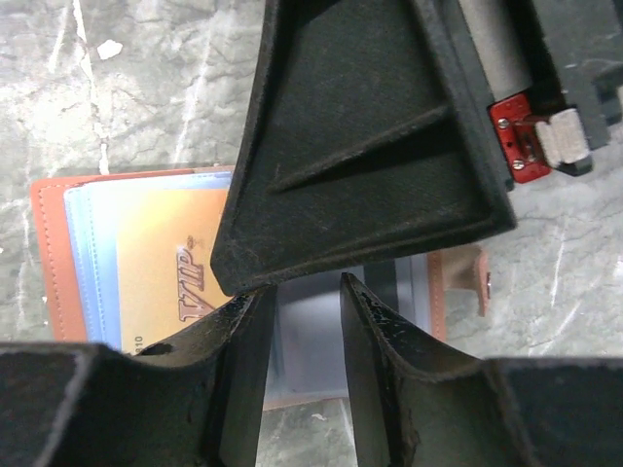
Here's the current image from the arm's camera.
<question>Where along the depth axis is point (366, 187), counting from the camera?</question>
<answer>approximately 8.6 centimeters</answer>
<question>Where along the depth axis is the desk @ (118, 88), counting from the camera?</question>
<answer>approximately 14.9 centimeters</answer>
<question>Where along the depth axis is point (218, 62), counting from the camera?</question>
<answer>approximately 15.4 centimeters</answer>
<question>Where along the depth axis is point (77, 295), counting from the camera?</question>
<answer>approximately 14.3 centimeters</answer>
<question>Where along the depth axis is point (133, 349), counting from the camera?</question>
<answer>approximately 14.6 centimeters</answer>
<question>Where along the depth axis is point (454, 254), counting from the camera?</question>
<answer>approximately 16.9 centimeters</answer>
